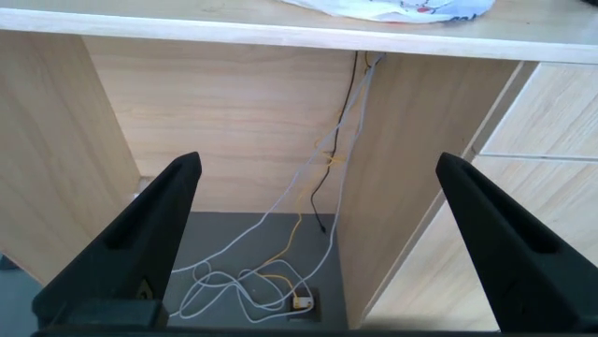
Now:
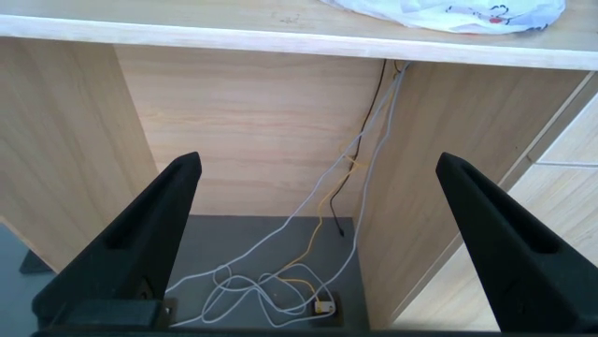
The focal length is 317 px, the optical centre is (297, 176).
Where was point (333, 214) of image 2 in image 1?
[314, 211]
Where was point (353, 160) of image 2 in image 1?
[330, 156]
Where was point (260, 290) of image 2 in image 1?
[239, 286]
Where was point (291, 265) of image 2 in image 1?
[271, 261]
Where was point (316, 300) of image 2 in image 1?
[294, 295]
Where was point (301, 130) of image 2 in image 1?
[277, 126]
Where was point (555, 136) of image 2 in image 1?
[494, 126]
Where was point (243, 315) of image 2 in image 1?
[221, 311]
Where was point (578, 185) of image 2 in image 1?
[522, 176]
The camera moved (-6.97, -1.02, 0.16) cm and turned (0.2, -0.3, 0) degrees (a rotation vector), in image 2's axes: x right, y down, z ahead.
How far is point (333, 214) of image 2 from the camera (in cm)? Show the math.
In image 1: (314, 211)
Lens distortion: small
Without the rotation = (314, 211) rotated by (-0.2, 0.3, 0) degrees = (316, 212)
Disparity in x = 316 - 333 = -17 px
Pixels from centre = 316 - 297 = 19 px
Depth = (focal length * move right - pixels from centre * move ahead) / disparity = (317 * (-6.97) - 19 * 0.16) / (-17) = (-2209.49 - 3.04) / (-17) = -2212.53 / (-17) = 130.1 cm
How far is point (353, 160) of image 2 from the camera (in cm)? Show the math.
In image 1: (330, 156)
Lens distortion: small
Without the rotation = (330, 156) rotated by (-0.2, 0.3, 0) degrees = (332, 157)
Disparity in x = 332 - 353 = -21 px
Pixels from centre = 332 - 297 = 35 px
Depth = (focal length * move right - pixels from centre * move ahead) / disparity = (317 * (-6.97) - 35 * 0.16) / (-21) = (-2209.49 - 5.6) / (-21) = -2215.09 / (-21) = 105.5 cm
